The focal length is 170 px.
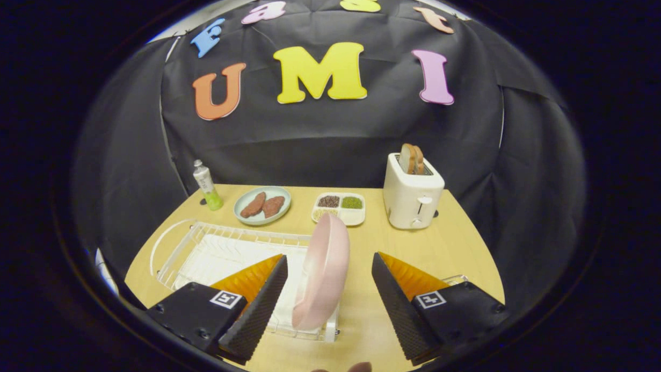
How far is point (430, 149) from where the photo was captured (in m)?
0.654

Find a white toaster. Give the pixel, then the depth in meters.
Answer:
(411, 197), 0.393 meters

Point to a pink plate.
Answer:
(323,271)

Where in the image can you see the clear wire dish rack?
(209, 250)

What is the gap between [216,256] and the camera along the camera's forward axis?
1.176 ft

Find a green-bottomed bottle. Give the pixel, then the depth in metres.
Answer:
[206, 184], 0.492 metres

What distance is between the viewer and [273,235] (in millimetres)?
374

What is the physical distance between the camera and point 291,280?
0.316 metres

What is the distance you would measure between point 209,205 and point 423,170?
767mm

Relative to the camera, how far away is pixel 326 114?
2.023 ft

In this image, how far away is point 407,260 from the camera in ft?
1.161

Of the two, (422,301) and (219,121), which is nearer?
(422,301)

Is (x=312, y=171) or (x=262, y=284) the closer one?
(x=262, y=284)

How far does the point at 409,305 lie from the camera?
60 mm

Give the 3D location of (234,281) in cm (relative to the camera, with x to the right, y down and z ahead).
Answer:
(-6.3, 7.1, 8.3)

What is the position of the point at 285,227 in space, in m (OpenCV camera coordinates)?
(-0.136, 0.143, 0.495)

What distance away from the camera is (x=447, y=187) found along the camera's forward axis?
0.746m

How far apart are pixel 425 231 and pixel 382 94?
574mm

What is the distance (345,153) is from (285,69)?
1.573 feet

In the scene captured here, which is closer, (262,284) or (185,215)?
(262,284)

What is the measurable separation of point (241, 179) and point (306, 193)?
0.389 meters
